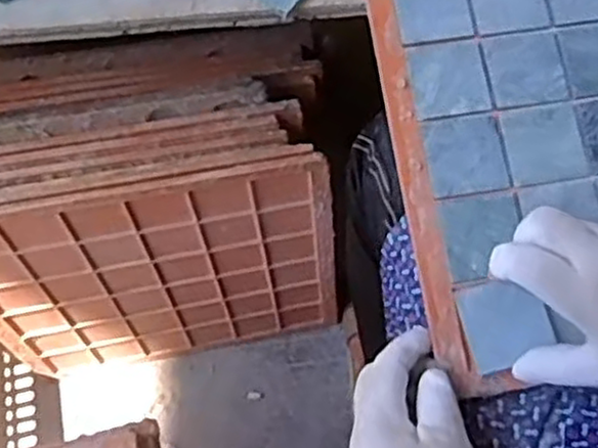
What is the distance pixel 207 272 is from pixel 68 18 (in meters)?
0.326

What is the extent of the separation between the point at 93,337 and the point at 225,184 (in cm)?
30.2

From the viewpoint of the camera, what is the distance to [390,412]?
40.0cm

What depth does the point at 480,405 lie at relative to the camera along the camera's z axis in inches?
16.77

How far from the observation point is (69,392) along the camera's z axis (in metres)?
0.879

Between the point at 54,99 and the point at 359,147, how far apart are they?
10.30 inches

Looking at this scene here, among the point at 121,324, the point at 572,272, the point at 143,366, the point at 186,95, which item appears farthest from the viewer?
the point at 143,366

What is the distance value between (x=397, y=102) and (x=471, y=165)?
62mm

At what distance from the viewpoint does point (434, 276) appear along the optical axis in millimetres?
438

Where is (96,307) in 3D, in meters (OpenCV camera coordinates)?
(-0.204, 0.083, 0.766)

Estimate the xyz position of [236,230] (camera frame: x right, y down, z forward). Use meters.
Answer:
(-0.057, 0.005, 0.678)

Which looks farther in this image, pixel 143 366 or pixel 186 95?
pixel 143 366

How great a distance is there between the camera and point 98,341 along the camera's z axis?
2.724 ft

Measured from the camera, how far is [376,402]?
405 millimetres

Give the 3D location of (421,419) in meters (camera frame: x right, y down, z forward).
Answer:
(0.067, 0.105, 0.401)

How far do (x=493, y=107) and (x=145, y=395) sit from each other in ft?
1.958

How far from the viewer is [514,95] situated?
455 mm

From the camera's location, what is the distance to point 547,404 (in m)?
0.412

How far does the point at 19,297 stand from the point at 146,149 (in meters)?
0.219

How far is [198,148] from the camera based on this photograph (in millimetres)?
612

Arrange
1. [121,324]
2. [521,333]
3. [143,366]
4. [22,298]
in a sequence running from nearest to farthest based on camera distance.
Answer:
[521,333] → [22,298] → [121,324] → [143,366]

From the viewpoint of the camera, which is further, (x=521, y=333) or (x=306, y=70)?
(x=306, y=70)

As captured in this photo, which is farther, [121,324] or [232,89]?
[121,324]
